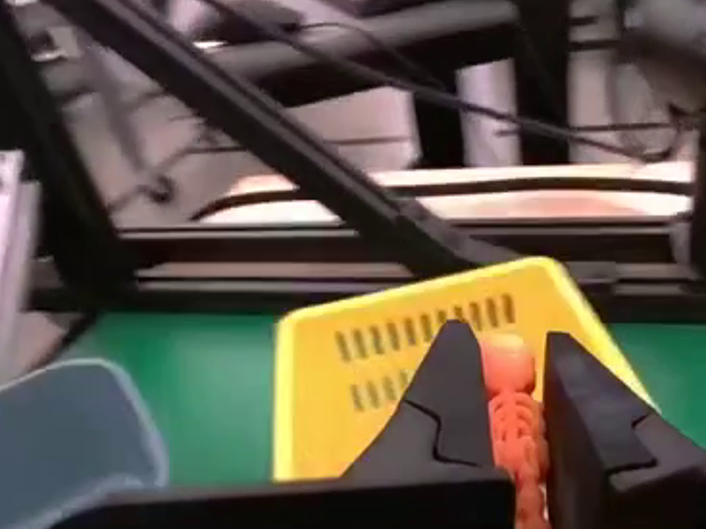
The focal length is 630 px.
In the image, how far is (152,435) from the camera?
0.690 ft

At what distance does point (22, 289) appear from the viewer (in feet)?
1.130

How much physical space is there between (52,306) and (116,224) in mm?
63

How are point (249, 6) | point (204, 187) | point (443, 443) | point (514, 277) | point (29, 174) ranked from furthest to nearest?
point (204, 187) → point (249, 6) → point (29, 174) → point (514, 277) → point (443, 443)

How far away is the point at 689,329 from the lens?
27.4 cm

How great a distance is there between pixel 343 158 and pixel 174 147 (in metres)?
2.622

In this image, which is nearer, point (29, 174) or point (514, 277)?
point (514, 277)

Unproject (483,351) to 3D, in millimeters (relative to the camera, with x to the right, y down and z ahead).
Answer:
(20, 13, 94)

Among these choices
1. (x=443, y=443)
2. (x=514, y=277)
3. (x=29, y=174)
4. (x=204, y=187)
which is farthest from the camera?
(x=204, y=187)

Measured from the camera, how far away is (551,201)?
38.4 centimetres

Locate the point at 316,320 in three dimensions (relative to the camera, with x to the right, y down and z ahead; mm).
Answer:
(-13, 22, 248)

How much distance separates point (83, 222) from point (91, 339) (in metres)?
0.066

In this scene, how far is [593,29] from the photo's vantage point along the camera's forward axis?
2.766 m

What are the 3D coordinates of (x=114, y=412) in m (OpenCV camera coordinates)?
(-0.089, 0.056, 0.253)

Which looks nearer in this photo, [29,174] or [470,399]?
[470,399]

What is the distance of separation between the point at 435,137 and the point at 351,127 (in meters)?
1.317

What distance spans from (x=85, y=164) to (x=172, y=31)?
107 millimetres

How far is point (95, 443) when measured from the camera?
0.261 metres

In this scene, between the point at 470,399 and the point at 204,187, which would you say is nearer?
the point at 470,399

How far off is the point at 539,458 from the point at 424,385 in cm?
1.9

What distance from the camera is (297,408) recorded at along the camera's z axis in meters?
0.215

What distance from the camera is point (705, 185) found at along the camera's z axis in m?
0.260

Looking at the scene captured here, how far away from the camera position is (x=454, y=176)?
433 mm
